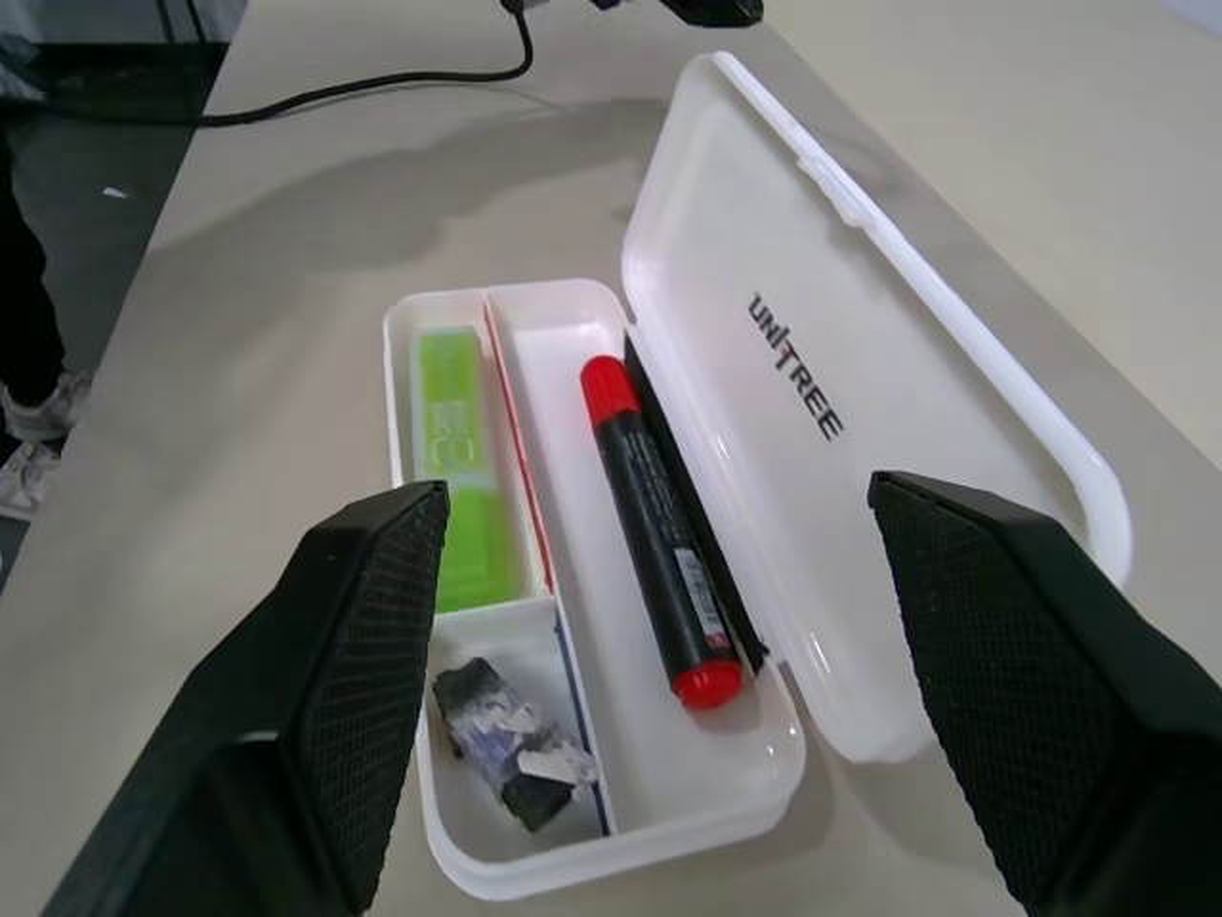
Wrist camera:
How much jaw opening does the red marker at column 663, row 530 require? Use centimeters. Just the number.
1.6

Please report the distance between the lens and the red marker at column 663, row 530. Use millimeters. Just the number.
200

